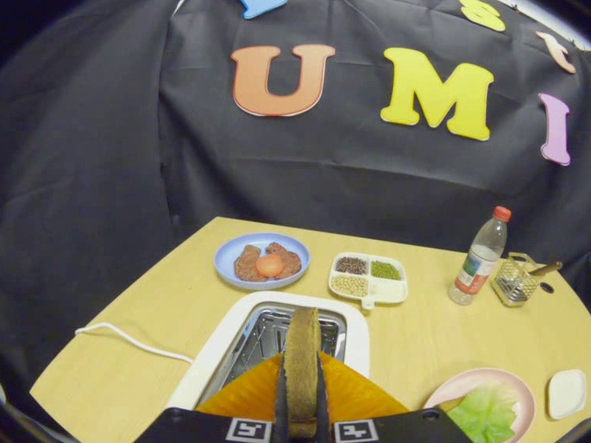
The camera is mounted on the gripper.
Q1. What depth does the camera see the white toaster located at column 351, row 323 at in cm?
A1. About 17.8 centimetres.

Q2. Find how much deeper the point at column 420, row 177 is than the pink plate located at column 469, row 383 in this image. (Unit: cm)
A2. About 48.0 centimetres.

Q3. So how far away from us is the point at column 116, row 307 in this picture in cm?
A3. About 33.8 centimetres.

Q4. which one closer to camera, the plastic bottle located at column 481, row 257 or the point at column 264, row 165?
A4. The plastic bottle located at column 481, row 257.

